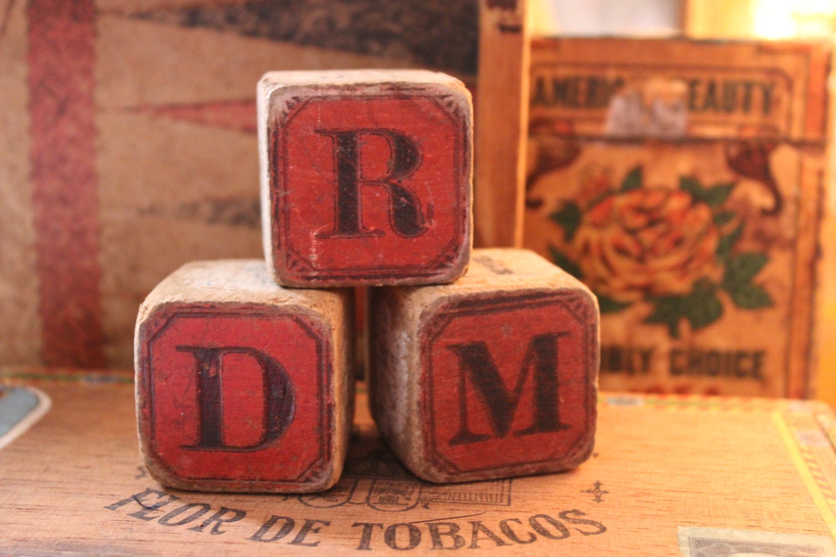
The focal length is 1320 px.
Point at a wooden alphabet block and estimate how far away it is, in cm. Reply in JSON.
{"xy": [486, 371], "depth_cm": 28.9}
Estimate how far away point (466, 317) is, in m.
0.286
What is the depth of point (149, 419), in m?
0.284
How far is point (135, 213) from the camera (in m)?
0.363
